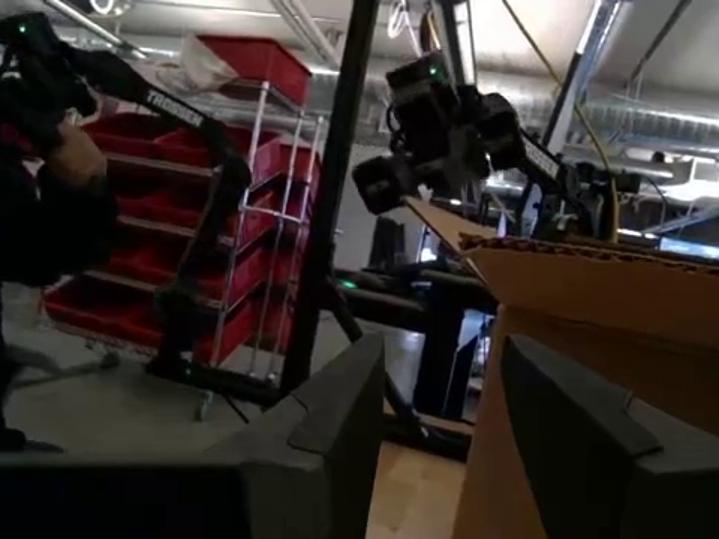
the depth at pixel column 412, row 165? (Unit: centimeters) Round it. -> Pixel column 412, row 165 appears at a camera distance of 53 centimeters.
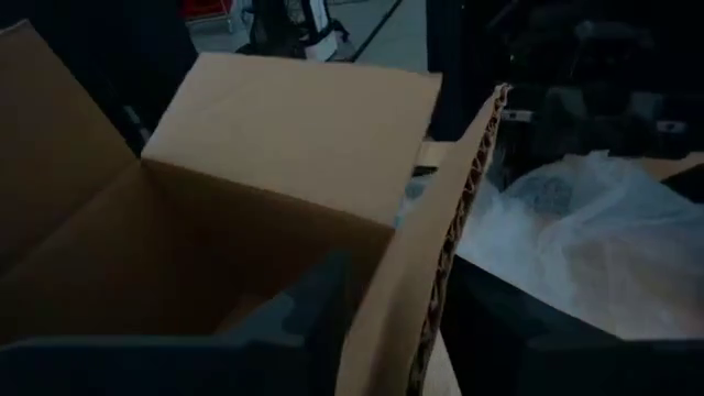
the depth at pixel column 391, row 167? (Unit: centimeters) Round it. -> Pixel column 391, row 167 appears at a camera distance of 23 centimeters.
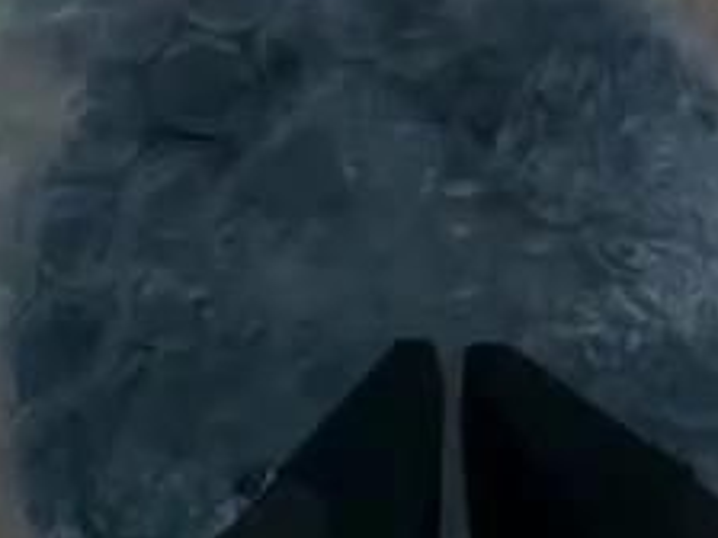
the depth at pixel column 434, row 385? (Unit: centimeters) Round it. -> Pixel column 434, row 385 appears at a camera distance of 9 centimeters.
